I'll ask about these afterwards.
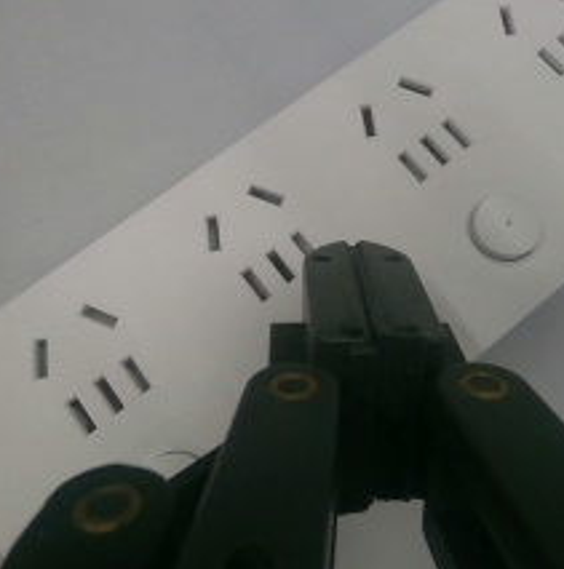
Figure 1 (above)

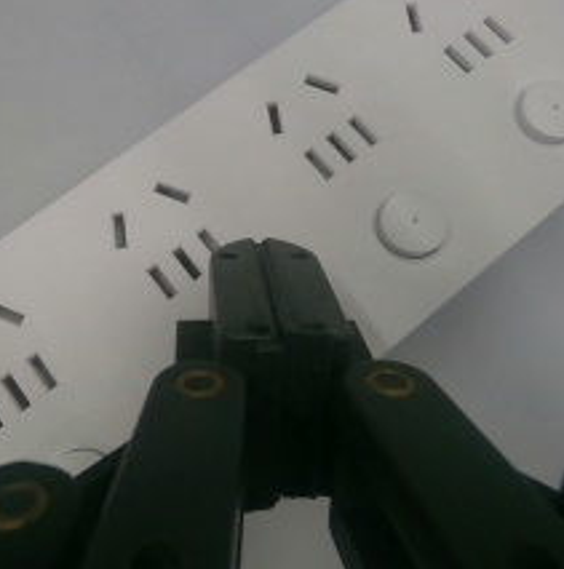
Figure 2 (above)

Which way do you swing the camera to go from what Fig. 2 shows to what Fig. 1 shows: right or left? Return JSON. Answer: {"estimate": "left"}
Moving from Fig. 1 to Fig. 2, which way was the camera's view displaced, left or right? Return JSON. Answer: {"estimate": "right"}
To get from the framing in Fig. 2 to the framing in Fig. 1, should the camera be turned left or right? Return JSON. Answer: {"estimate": "left"}
